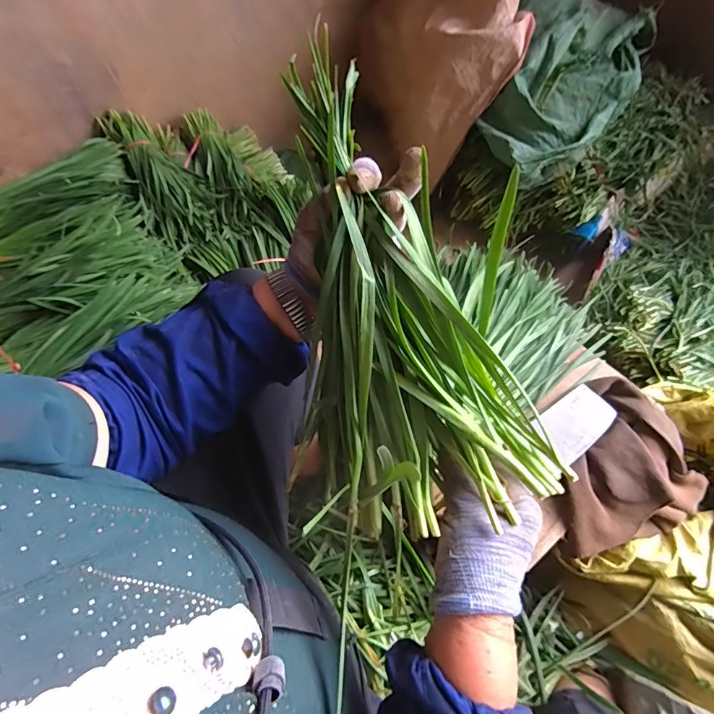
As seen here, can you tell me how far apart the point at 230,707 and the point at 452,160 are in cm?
111.9

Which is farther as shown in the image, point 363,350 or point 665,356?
point 665,356

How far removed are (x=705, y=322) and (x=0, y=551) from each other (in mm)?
1121

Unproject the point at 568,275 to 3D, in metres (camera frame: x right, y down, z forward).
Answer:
(0.546, -0.210, 1.109)

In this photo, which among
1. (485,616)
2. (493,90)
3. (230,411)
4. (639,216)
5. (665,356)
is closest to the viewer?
(485,616)

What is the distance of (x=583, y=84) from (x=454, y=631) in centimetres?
112.5

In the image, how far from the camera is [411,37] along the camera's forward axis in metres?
1.058

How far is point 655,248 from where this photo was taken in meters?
1.073

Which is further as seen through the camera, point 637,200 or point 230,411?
point 637,200

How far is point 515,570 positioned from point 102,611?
24.5cm

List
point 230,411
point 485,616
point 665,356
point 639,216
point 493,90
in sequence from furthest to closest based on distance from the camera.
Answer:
point 639,216 → point 493,90 → point 665,356 → point 230,411 → point 485,616

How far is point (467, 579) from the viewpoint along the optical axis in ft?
0.934

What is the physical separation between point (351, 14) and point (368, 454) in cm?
135.0

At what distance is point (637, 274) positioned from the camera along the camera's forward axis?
102.0 centimetres

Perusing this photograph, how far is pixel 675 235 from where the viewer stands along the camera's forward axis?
1.076 m

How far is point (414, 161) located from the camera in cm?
32.2

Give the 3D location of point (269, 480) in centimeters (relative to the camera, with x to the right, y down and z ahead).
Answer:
(-9.6, 13.6, 47.1)

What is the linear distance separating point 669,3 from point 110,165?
4.820 feet

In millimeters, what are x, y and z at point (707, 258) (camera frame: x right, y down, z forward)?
(845, -238, 1037)

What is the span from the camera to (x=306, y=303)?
1.299ft

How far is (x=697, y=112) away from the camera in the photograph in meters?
1.056

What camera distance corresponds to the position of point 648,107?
102.9cm

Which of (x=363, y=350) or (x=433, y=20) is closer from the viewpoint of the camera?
(x=363, y=350)
